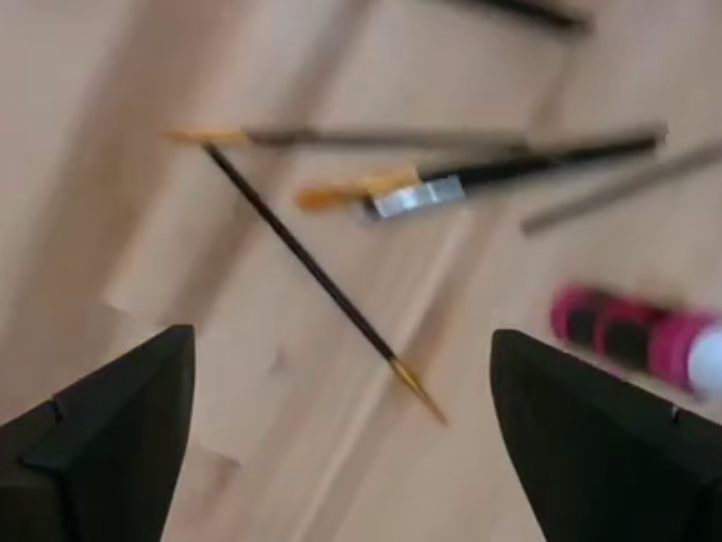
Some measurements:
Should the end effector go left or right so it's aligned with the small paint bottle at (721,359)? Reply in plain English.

The small paint bottle at (721,359)? right.

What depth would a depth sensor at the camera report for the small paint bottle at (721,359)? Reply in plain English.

It's about 20 cm away.

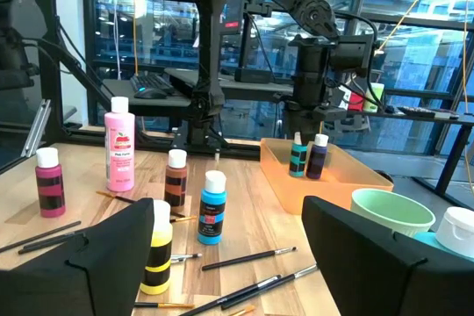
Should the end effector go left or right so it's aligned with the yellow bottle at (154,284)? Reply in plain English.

The yellow bottle at (154,284)? left.

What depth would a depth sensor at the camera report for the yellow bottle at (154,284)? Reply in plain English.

It's about 30 cm away.

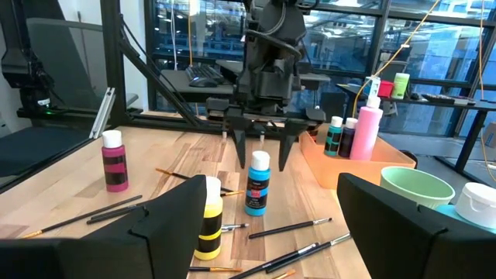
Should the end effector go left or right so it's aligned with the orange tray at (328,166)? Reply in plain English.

The orange tray at (328,166)? right.

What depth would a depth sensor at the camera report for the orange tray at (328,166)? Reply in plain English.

It's about 47 cm away.

